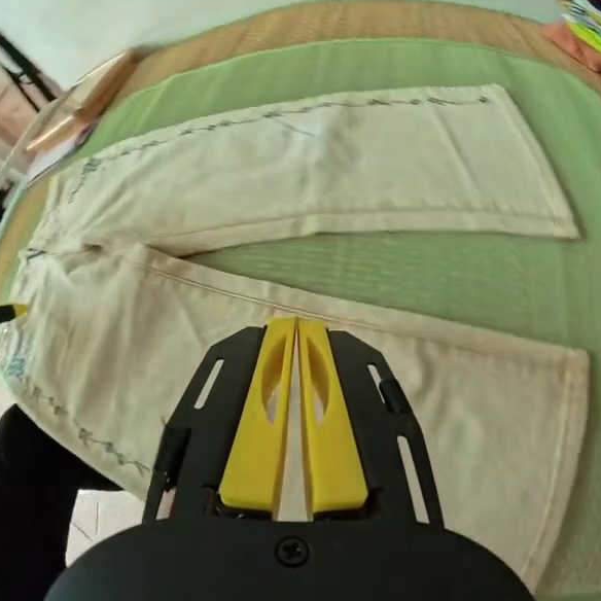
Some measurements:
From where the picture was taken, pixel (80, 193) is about forty centimetres away.
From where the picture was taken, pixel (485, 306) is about nineteen centimetres away.
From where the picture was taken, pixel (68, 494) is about thirty centimetres away.
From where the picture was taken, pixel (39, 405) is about twenty-six centimetres away.
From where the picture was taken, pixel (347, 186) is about twenty-five centimetres away.
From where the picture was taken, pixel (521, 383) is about sixteen centimetres away.
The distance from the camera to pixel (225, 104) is thirty-six centimetres.
